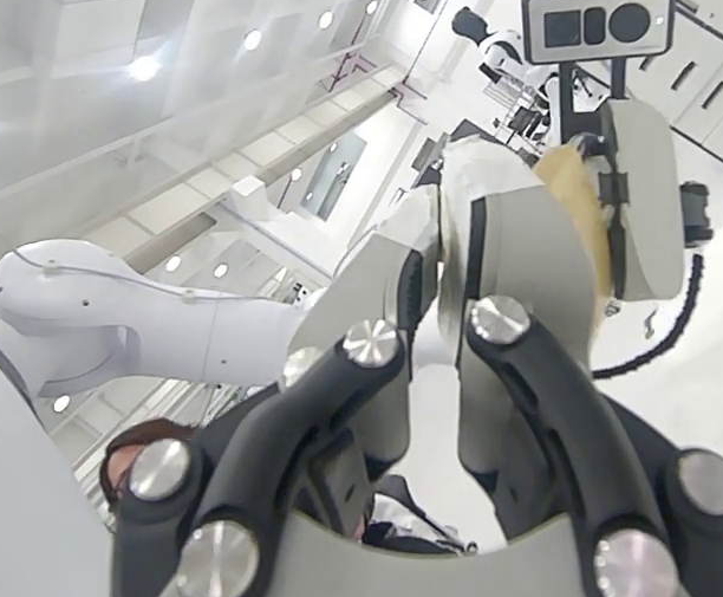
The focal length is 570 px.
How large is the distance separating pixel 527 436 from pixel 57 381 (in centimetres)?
59.9

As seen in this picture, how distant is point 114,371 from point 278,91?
240.41 inches

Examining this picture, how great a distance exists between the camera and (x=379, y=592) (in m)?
0.07

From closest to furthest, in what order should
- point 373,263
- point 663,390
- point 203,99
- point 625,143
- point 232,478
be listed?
1. point 232,478
2. point 373,263
3. point 625,143
4. point 663,390
5. point 203,99

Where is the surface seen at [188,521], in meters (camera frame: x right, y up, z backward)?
(-0.024, -0.030, -0.085)

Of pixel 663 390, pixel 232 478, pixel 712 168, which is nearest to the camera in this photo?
pixel 232 478

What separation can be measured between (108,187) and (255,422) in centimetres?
578.6

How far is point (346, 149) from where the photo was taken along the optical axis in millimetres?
7067

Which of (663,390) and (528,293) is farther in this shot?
(663,390)

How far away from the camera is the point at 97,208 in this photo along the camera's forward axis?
5.37 meters

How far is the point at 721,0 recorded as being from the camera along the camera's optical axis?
5.806 feet

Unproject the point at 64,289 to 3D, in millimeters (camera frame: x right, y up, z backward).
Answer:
(-284, 11, -560)

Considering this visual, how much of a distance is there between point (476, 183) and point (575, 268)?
2.6cm

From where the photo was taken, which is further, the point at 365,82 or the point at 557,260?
the point at 365,82

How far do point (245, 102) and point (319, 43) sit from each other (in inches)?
47.65

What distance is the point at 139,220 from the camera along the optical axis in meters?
5.59

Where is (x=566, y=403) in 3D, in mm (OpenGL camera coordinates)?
(30, -15, -86)

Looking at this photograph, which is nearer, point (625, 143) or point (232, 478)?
point (232, 478)

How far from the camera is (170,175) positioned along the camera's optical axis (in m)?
5.74

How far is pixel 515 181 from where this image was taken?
113mm

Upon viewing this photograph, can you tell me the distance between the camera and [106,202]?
211.65 inches

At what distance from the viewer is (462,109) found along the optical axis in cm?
642.9

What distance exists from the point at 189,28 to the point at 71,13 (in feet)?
3.80
